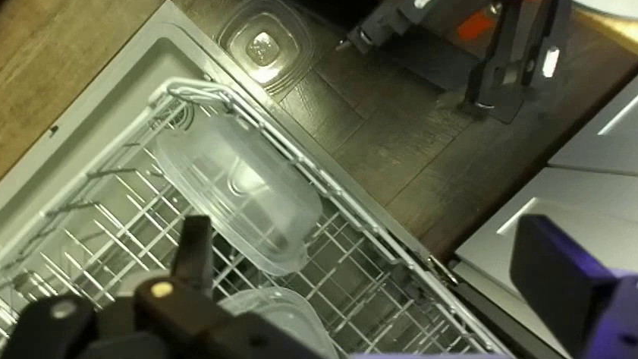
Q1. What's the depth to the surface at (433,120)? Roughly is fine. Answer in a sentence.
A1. That's 1.19m.

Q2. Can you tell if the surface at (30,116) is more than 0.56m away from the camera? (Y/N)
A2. Y

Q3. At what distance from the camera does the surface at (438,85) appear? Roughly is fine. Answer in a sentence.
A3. The depth is 1.14m.

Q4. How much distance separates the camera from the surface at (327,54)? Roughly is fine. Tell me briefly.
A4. 1.16m or so.

